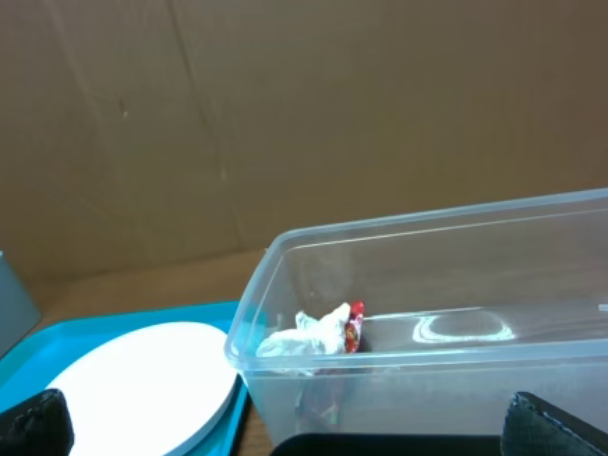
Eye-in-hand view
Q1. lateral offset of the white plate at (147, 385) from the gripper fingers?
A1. About 5.0 inches left, I think.

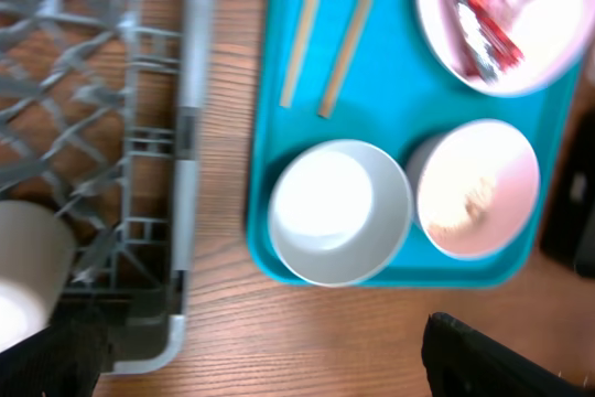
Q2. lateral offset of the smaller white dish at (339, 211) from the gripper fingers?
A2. About 2.6 inches right, I think.

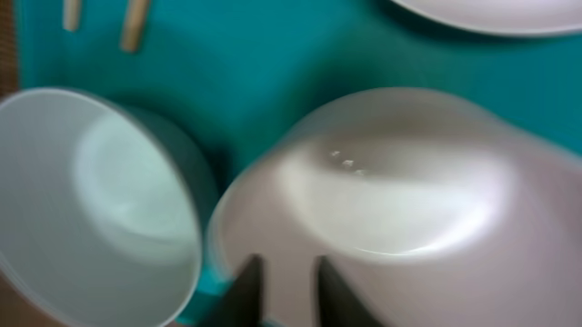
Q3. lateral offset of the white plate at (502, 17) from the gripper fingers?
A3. About 3.1 inches right, I think.

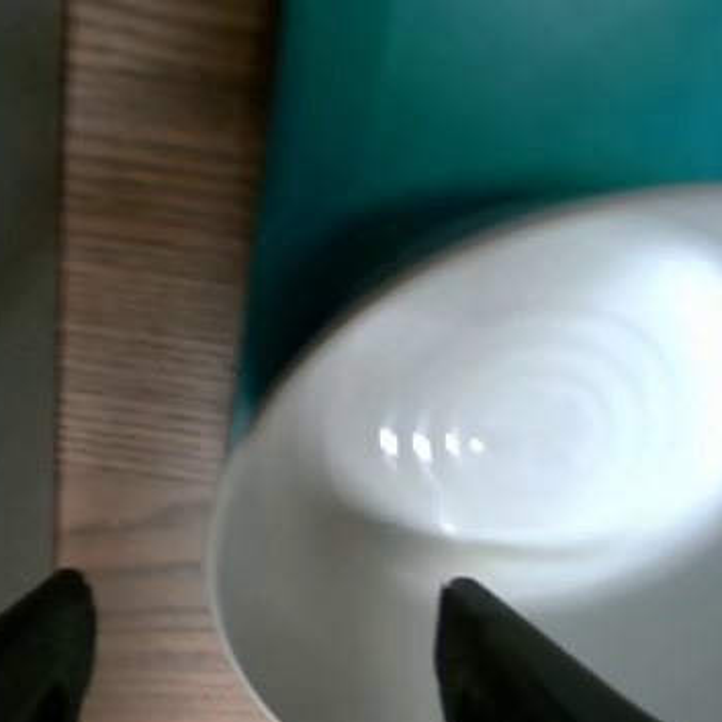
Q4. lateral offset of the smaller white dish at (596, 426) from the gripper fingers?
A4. About 2.6 inches right, I think.

